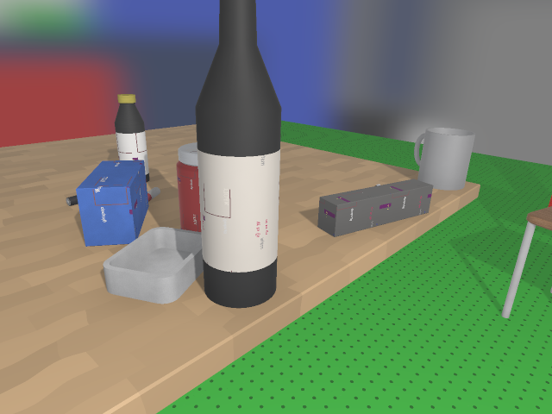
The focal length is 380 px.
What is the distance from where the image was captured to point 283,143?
110.1 centimetres

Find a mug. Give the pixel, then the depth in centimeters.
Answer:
[444,157], 71.6 centimeters

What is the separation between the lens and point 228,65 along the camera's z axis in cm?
30.8

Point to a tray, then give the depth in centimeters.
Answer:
[156,260], 45.1 centimeters

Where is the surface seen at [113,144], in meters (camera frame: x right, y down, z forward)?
(-0.438, -0.169, 1.036)

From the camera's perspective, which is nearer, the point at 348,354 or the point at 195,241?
the point at 195,241

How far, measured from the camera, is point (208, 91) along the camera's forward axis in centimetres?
31.5

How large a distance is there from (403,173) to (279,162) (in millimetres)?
557

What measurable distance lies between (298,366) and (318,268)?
1002mm

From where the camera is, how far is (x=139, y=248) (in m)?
0.44

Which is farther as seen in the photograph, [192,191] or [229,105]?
[192,191]

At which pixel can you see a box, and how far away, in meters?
[373, 206], 0.547 meters

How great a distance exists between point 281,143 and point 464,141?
20.45 inches

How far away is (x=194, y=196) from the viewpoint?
1.481ft

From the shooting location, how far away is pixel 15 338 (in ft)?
1.07

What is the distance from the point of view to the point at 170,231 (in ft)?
1.54

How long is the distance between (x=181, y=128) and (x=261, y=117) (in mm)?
1031

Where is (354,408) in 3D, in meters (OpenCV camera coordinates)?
(0.241, 0.614, 1.172)

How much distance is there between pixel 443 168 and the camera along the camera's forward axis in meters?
0.72
